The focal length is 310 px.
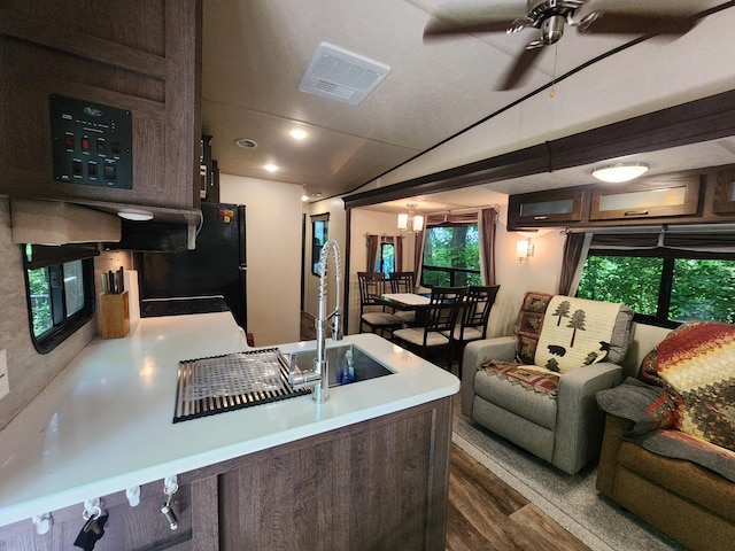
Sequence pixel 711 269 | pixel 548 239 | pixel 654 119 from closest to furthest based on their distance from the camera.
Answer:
pixel 654 119, pixel 711 269, pixel 548 239

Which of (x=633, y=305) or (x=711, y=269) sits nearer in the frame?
(x=711, y=269)

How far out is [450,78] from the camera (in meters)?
1.88

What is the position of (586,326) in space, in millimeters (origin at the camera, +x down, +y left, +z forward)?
(413, -1769, 2480)

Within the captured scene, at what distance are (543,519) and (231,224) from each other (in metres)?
2.94

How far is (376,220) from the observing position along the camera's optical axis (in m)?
5.11

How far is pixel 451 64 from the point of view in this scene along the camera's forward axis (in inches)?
68.8

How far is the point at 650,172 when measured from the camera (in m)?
1.94

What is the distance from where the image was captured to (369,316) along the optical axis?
165 inches

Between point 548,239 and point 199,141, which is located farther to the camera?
point 548,239

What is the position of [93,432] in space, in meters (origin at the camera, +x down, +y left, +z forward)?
(0.42, 0.73, 0.82)

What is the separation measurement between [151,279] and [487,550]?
2.89 m

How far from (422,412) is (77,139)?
133 cm

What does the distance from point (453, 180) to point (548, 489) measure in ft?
7.67

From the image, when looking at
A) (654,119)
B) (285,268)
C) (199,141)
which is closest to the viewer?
(199,141)

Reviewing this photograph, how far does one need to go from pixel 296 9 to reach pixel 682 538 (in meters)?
3.14

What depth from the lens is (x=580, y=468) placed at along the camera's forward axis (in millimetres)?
2047

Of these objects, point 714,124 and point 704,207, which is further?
point 704,207

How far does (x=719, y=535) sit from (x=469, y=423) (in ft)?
4.82

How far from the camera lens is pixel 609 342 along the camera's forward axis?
7.67 ft

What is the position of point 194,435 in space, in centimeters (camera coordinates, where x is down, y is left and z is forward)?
(43, 46, 82)

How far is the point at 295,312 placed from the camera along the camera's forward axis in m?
4.40

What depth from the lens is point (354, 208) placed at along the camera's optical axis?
471 centimetres
